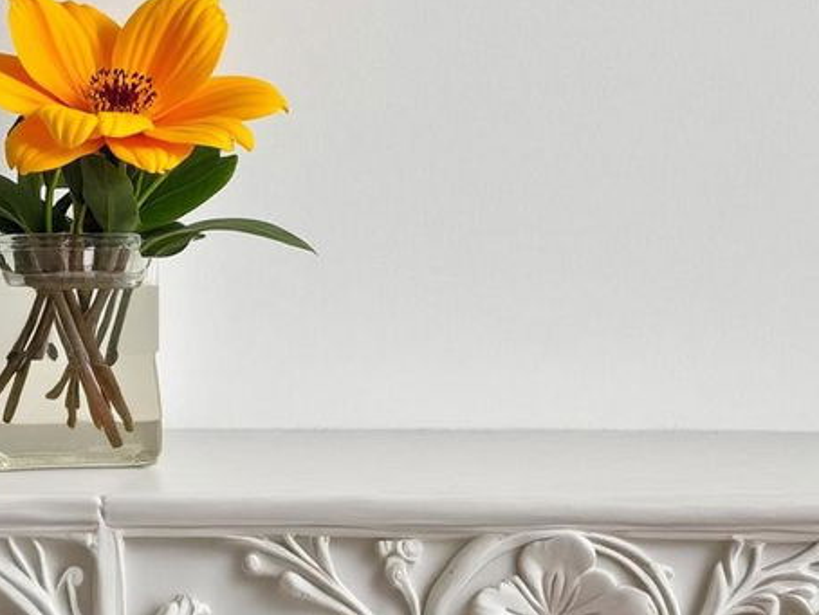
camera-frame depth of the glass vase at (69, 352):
4.1 ft
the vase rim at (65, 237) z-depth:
4.1 ft
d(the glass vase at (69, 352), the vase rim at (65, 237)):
0.2 ft
